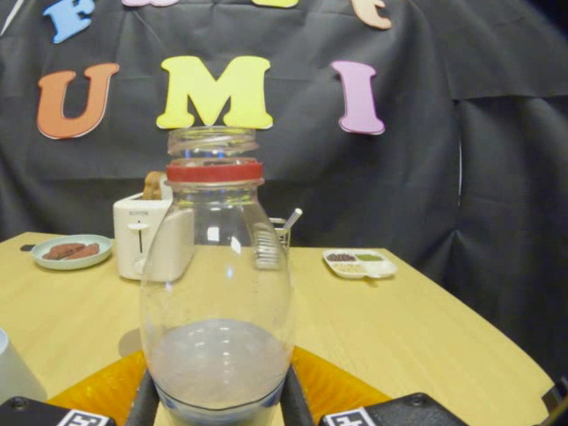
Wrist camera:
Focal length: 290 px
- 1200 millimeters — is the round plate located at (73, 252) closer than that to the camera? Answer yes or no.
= yes
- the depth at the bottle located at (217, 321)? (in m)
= 0.085
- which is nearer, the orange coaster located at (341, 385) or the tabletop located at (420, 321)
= orange coaster
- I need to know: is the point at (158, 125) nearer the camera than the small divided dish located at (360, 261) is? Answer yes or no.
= no
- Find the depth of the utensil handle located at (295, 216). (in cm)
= 54.1
